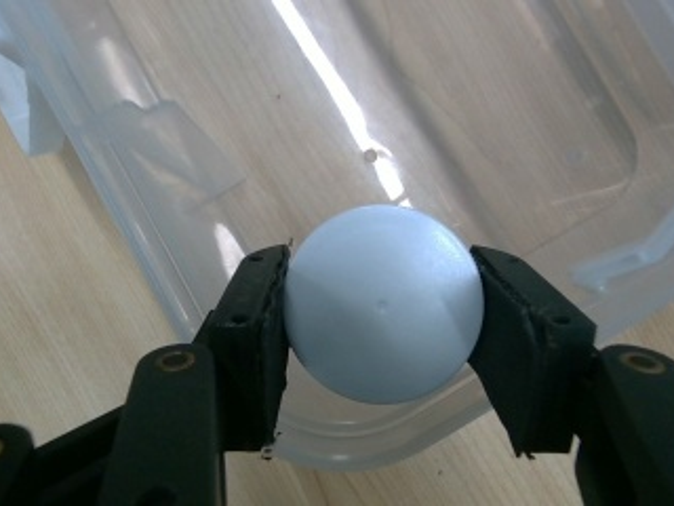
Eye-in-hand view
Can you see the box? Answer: Yes
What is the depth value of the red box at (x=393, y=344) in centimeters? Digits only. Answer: No red box in this image
